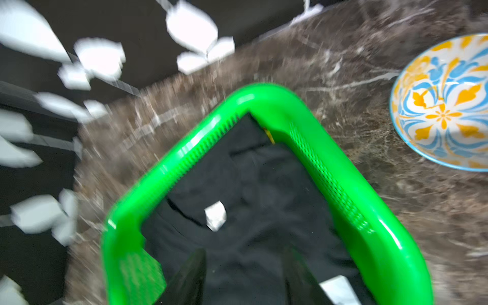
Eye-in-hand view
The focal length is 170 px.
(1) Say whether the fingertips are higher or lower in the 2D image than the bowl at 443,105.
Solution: Lower.
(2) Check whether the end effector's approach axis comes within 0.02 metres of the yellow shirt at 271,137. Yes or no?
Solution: No.
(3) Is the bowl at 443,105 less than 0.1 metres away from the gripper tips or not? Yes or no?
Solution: No.
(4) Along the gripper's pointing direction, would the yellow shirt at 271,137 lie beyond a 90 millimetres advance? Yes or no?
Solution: Yes.
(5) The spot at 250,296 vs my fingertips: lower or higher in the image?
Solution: Lower.
